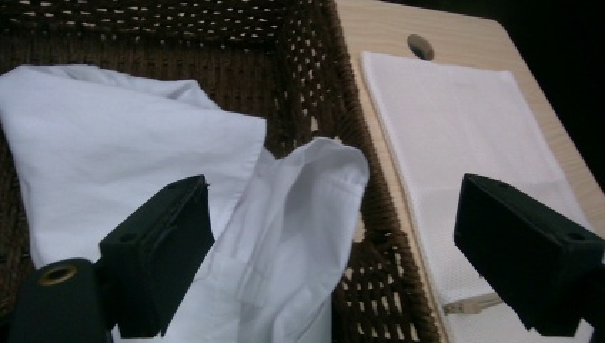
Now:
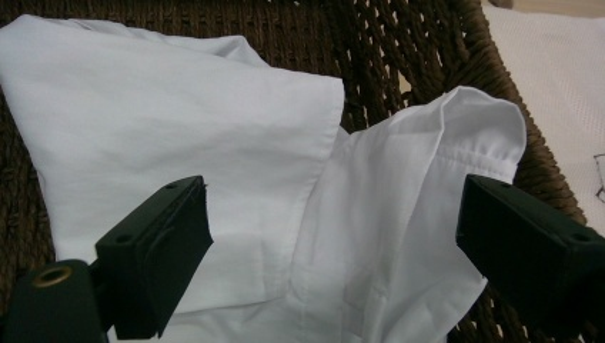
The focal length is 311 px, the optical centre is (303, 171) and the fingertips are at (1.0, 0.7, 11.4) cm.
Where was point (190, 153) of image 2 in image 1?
[143, 172]
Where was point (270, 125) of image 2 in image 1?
[205, 152]
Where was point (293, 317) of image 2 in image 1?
[210, 292]
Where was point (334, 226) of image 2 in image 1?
[254, 230]
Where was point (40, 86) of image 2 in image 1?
[31, 119]
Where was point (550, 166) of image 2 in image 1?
[383, 190]
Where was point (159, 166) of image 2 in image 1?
[119, 181]
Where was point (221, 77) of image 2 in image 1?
[171, 116]
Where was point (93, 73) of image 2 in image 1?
[72, 111]
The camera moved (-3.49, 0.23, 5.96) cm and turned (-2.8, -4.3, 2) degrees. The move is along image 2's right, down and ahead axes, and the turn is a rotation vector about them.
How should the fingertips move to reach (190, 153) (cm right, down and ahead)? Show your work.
In image 1: (143, 172)
Lens distortion: small
Without the rotation = (143, 172) rotated by (2.8, 4.3, -2) degrees = (171, 162)
Shift in x = 171 - 190 = -19 px
Pixels from centre = 171 - 303 = -132 px
Depth = (focal length × move right - pixels from centre × move ahead) / shift = (311 × (-3.49) - (-132) × 5.96) / (-19) = (-1085.39 - (-786.72)) / (-19) = -298.67 / (-19) = 15.7 cm
Right of the camera = (x - centre x) × depth / focal length = (190 - 303) × 15.7 / 311 = -5.7 cm
Down from the camera = (y - centre y) × depth / focal length = (153 - 171) × 15.7 / 311 = -0.9 cm
Offset = (right, down, depth) - fingertips = (-5.7, -0.9, 15.7) - (1.0, 0.7, 11.4) = (-6.7, -1.6, 4.3) cm
If I closed now, would that point be between the fingertips? no
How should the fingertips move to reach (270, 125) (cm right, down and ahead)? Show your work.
In image 1: (205, 152)
Lens distortion: small
Without the rotation = (205, 152) rotated by (2.8, 4.3, -2) degrees = (229, 140)
Shift in x = 229 - 270 = -41 px
Pixels from centre = 229 - 303 = -74 px
Depth = (focal length × move right - pixels from centre × move ahead) / shift = (311 × (-3.49) - (-74) × 5.96) / (-41) = (-1085.39 - (-441.04)) / (-41) = -644.35 / (-41) = 15.7 cm
Right of the camera = (x - centre x) × depth / focal length = (270 - 303) × 15.7 / 311 = -1.7 cm
Down from the camera = (y - centre y) × depth / focal length = (125 - 171) × 15.7 / 311 = -2.3 cm
Offset = (right, down, depth) - fingertips = (-1.7, -2.3, 15.7) - (1.0, 0.7, 11.4) = (-2.7, -3.0, 4.3) cm
If I closed now, would that point be between the fingertips? no
